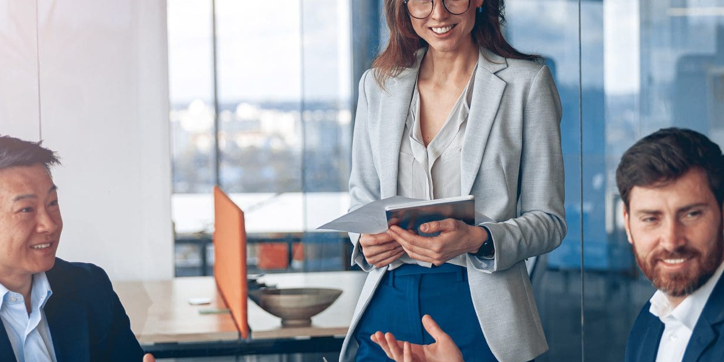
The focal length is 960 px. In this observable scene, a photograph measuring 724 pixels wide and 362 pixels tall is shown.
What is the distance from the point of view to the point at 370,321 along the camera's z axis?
6.77ft

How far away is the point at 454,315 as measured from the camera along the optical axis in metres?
2.04

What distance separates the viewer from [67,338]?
6.34 ft

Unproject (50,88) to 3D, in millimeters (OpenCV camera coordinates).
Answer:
(-1024, -303, 3170)

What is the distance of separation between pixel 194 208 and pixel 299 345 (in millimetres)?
703

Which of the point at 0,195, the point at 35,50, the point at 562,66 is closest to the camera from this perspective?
the point at 0,195

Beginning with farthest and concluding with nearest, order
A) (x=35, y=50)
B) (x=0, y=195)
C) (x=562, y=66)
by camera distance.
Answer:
1. (x=562, y=66)
2. (x=35, y=50)
3. (x=0, y=195)

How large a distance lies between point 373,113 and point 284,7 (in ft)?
4.66

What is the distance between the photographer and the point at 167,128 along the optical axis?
11.1 ft

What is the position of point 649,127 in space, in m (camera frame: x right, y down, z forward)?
(1.16, -0.22, 3.84)

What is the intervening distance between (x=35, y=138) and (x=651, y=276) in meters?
2.24

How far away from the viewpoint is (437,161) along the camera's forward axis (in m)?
2.16

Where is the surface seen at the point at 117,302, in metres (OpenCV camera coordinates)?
(-0.53, 0.26, 2.07)

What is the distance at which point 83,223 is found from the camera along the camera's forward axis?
10.5 feet

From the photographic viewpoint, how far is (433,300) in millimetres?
2032

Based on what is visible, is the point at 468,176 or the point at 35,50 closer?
the point at 468,176

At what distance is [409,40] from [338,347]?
1.29 metres

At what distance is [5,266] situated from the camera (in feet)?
6.38

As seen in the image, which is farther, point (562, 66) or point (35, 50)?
point (562, 66)

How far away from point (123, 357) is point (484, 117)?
0.93m

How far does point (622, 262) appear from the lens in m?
3.90

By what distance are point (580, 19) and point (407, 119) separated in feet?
5.85

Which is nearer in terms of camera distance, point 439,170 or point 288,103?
point 439,170
